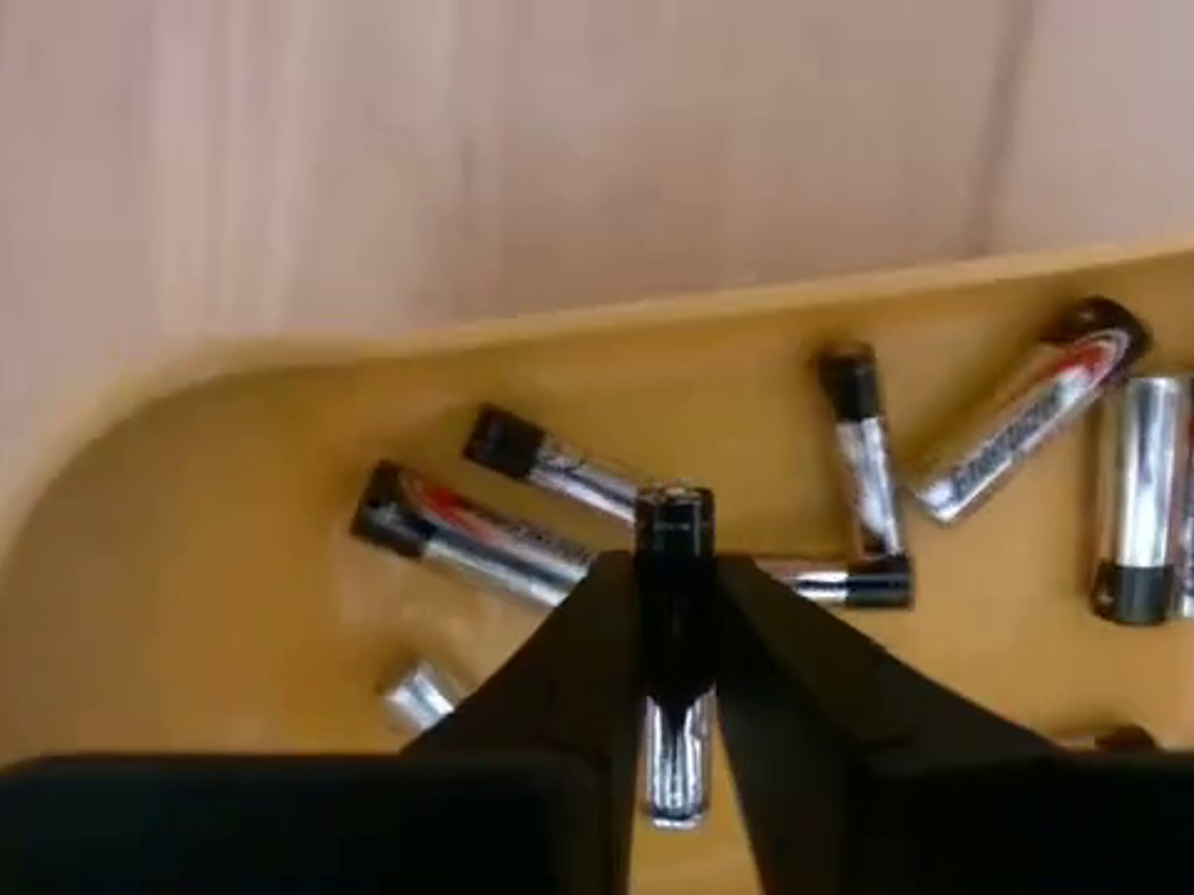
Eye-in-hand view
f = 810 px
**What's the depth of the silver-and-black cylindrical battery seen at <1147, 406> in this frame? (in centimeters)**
14.7cm

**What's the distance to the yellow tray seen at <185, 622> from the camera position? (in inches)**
5.6in

